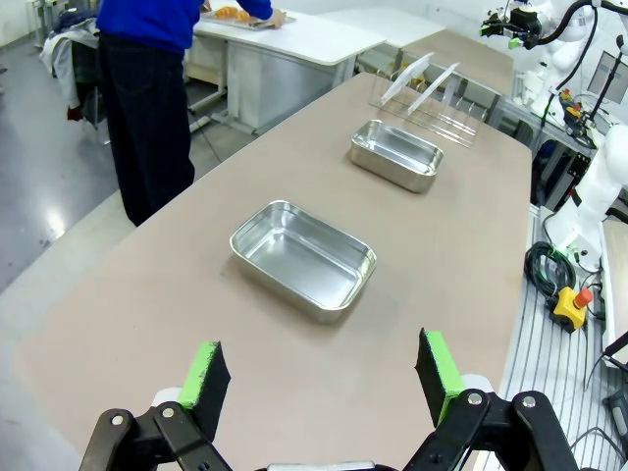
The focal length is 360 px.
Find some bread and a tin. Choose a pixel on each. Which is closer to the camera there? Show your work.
Bread: pixel (233, 13), depth: about 140.2 cm
Tin: pixel (302, 257), depth: about 53.6 cm
Comparison: 53.6 < 140.2
Answer: tin
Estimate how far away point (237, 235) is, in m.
0.488
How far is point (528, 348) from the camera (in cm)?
63.3
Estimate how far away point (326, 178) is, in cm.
67.2
